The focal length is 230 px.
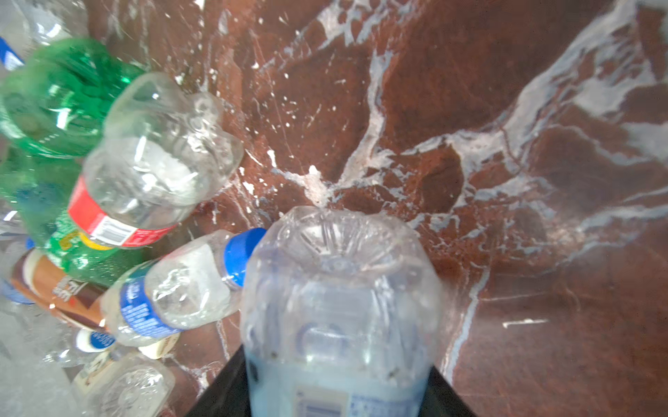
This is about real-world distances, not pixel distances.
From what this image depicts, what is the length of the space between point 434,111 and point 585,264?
0.276ft

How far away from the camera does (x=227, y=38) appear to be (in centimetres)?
14.1

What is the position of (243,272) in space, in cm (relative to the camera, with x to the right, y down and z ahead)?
(-4.5, 3.2, 12.8)

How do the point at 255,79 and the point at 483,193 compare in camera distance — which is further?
the point at 255,79

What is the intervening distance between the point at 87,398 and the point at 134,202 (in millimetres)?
197

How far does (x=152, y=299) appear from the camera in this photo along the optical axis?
141 millimetres

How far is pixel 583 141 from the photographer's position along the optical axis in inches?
3.42

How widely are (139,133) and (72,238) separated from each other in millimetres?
157

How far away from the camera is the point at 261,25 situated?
0.425 feet

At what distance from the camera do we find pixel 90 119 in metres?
0.141

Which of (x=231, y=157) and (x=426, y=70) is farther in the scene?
(x=231, y=157)

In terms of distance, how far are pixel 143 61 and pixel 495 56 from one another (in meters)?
0.225

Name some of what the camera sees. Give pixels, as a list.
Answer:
- clear bottle [339,295]

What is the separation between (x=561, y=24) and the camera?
0.271 feet

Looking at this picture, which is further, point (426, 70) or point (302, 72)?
point (302, 72)

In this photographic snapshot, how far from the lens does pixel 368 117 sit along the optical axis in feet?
0.385

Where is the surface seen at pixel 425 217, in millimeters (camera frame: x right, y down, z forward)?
(50, 3, 116)

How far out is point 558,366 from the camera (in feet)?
0.350
